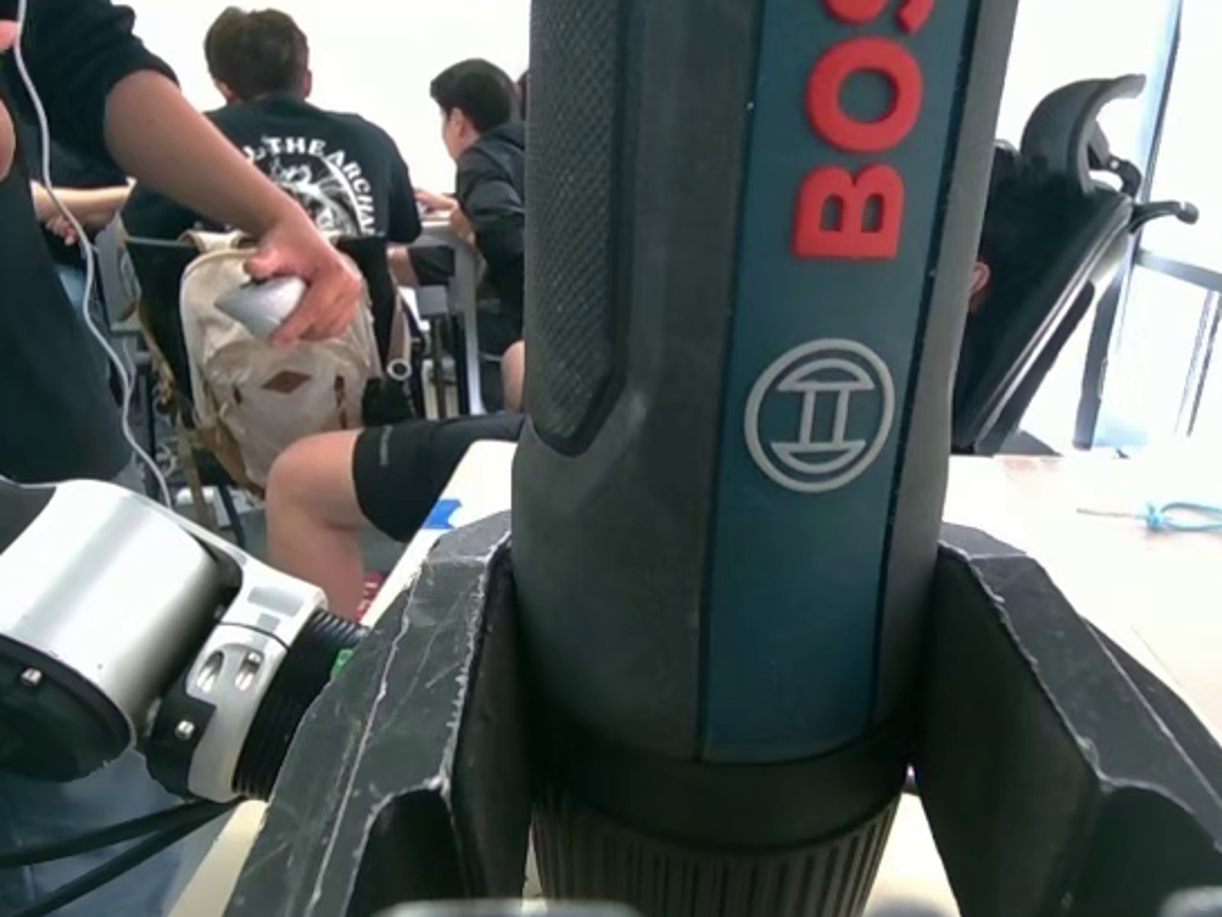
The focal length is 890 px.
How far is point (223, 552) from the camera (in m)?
0.253
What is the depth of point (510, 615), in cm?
7.7
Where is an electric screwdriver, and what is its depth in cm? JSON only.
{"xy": [767, 84], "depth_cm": 5.6}
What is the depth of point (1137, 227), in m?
1.062
